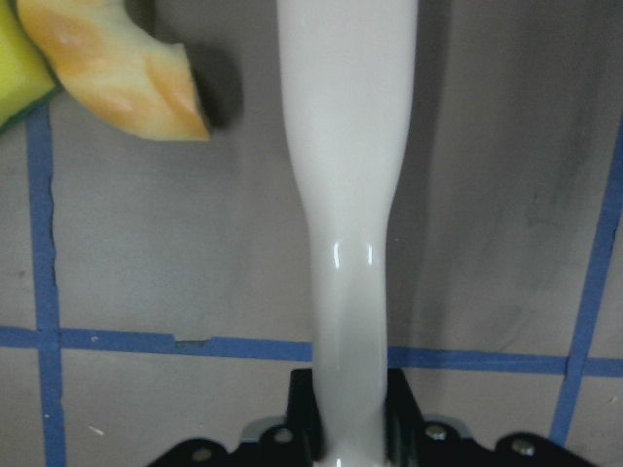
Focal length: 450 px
**Question:** Which is more close to camera, the point at (79, 272) or the point at (520, 408)?
**Answer:** point at (79, 272)

**Question:** Between the point at (294, 320) and the point at (178, 52), what's closest to the camera?
**Answer:** point at (178, 52)

**Question:** Work out how far the point at (415, 215) is from the camera's viewpoint. (in millimeters)
**Answer:** 195

**Question:** How far do you reckon the point at (79, 272) is from the point at (294, 320)? (in millimeters)
**Answer:** 95

**Question:** Who's closer to the camera, the point at (101, 188) or the point at (431, 433)?
**Answer:** point at (431, 433)

**Question:** The point at (431, 433) is how far from the point at (101, 188)? (in millimeters)
**Answer:** 154

